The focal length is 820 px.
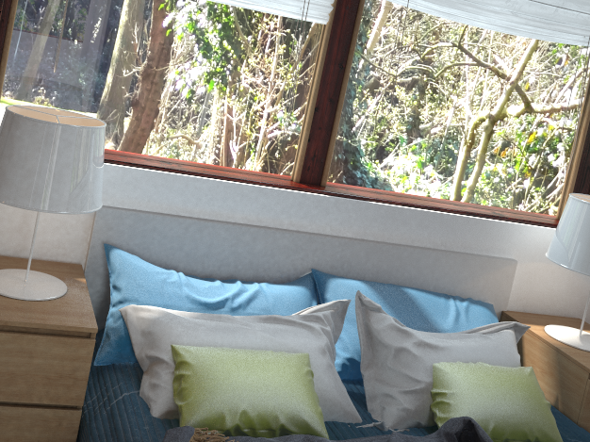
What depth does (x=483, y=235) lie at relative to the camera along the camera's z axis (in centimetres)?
372

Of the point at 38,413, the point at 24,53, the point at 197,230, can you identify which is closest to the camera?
the point at 38,413

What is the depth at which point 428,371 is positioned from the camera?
2990mm

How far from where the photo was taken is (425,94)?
3.60 m

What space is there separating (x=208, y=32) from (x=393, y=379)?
1.47 metres

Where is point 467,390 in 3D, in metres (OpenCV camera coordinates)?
(0.57, 0.56, 2.92)

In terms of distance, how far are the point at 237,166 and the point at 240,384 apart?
109 centimetres

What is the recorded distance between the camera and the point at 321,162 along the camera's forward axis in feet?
11.5

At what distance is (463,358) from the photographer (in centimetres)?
307

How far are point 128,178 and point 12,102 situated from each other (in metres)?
0.53

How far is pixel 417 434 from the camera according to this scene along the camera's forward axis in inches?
115

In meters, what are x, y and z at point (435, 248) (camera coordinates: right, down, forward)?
(0.61, 0.11, 3.66)

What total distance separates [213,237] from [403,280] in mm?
870

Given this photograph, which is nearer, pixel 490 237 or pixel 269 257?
pixel 269 257

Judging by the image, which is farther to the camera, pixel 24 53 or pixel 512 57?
pixel 512 57

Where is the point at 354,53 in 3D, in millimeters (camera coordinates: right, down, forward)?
(255, -707, 3439)

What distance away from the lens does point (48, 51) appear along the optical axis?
9.93 ft

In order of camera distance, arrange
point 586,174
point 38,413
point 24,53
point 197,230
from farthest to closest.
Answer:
point 586,174, point 197,230, point 24,53, point 38,413

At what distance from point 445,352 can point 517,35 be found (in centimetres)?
147

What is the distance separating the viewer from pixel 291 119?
135 inches

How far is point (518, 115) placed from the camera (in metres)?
3.78

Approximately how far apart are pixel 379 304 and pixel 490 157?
1064 mm

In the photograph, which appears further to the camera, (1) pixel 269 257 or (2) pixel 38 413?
(1) pixel 269 257
